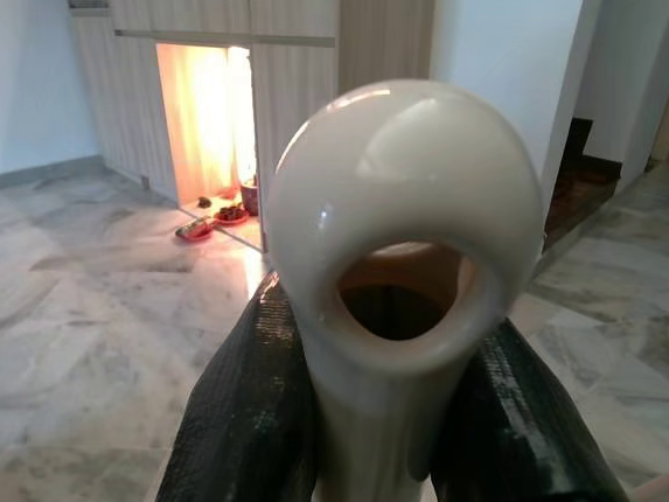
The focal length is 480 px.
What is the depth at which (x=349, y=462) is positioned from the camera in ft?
0.232

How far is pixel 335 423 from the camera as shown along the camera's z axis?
2.57 inches

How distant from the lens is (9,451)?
1013 mm

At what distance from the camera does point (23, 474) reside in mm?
969

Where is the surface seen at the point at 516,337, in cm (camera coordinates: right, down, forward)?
(2.7, 1.3, 7.2)

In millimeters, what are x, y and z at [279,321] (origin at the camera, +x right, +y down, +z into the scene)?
(-8, 10, 69)

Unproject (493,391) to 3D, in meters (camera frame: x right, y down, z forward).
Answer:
(0.022, 0.020, 0.066)

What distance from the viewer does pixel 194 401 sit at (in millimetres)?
65

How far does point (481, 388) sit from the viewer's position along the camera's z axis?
6.8 cm

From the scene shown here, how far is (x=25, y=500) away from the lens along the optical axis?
36.42 inches

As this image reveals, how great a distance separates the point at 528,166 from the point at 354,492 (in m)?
0.057

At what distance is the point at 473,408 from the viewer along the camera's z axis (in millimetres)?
68

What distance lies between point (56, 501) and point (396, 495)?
3.634 feet

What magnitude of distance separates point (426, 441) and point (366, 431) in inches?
0.43

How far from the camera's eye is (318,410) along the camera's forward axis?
6.6 cm

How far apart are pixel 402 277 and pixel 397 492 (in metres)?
0.039
